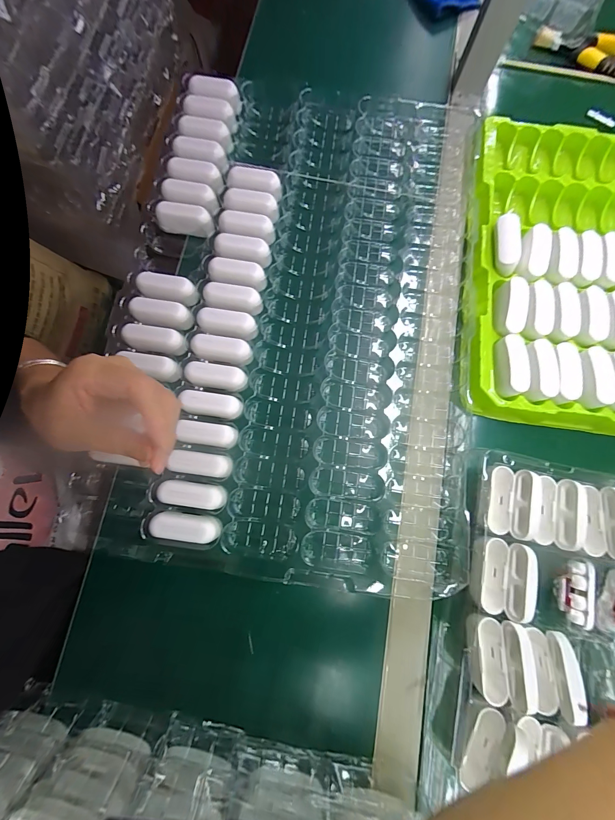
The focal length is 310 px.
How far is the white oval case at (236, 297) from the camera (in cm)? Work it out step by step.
Opposite edges: (202, 291), (262, 303)
Real size ≈ 6.7 cm
Apparent size = √((262 − 202)² + (303 − 291)²) = 61 px
Distance from the camera = focal length × real size / apparent size = 310 × 6.7 / 61 = 34.0 cm
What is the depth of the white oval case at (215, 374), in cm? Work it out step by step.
Opposite edges: (183, 371), (247, 382)
Real size ≈ 6.9 cm
Apparent size = √((247 − 183)² + (382 − 371)²) = 65 px
Distance from the camera = focal length × real size / apparent size = 310 × 6.9 / 65 = 32.9 cm
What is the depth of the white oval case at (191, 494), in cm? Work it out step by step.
Opposite edges: (156, 490), (227, 499)
Real size ≈ 7.1 cm
Apparent size = √((227 − 156)² + (499 − 490)²) = 72 px
Distance from the camera = focal length × real size / apparent size = 310 × 7.1 / 72 = 30.6 cm
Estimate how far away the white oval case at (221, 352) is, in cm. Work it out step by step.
Opposite edges: (190, 343), (252, 355)
Real size ≈ 6.7 cm
Apparent size = √((252 − 190)² + (355 − 343)²) = 63 px
Distance from the camera = focal length × real size / apparent size = 310 × 6.7 / 63 = 33.0 cm
